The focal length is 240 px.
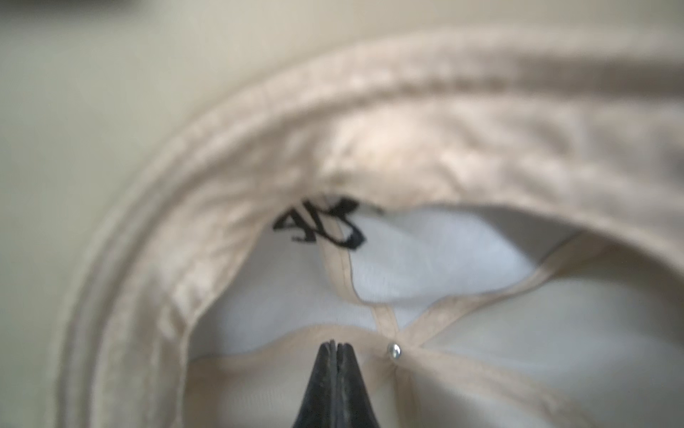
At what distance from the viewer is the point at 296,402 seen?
11.4cm

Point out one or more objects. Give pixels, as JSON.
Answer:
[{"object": "rivet", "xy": [395, 350]}]

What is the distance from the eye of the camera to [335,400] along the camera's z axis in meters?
0.07

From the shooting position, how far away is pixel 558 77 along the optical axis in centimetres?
4.1

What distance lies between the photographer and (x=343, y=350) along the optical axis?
86 millimetres

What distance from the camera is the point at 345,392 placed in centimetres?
6.8

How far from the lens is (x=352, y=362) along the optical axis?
81 millimetres

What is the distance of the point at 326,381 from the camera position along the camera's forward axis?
0.07 m
